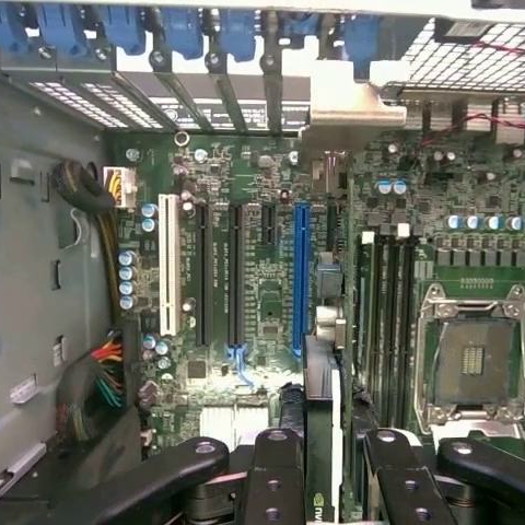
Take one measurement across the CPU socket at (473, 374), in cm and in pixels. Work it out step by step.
Physical size ≈ 8.0 cm
Edge pixels: (473, 299), (473, 419)
Size in pixels = 419 - 299 = 120 px
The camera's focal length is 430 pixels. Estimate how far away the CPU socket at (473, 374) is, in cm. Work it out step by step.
Distance = focal length * physical size / size in pixels = 430 * 8.0 / 120 = 28.7 cm
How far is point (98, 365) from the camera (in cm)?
22.8
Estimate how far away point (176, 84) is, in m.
0.174
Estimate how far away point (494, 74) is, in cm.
20.8
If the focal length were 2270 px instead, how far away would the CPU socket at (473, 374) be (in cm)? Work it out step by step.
Distance = focal length * physical size / size in pixels = 2270 * 8.0 / 120 = 151.3 cm
